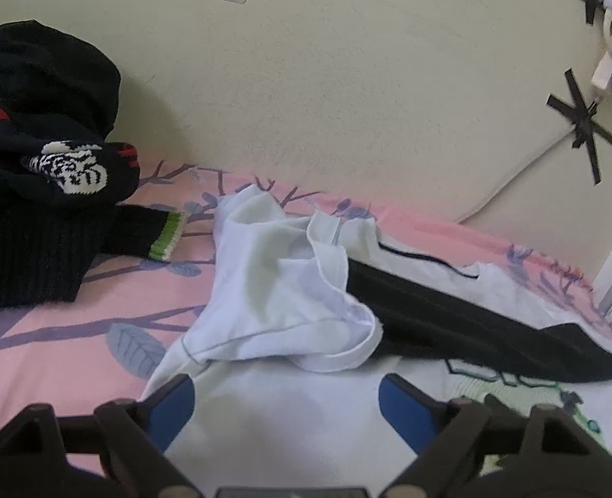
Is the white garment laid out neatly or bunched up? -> The white garment is partly bunched up.
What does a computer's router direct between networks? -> Data packets
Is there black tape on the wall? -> Yes, there are strips of black tape on the wall.
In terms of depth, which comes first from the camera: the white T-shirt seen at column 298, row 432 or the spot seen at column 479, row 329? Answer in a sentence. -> That would be the white T-shirt.
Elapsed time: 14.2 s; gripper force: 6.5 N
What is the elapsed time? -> 14.2 s
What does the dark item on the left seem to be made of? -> It seems to be made of knitted fabric.
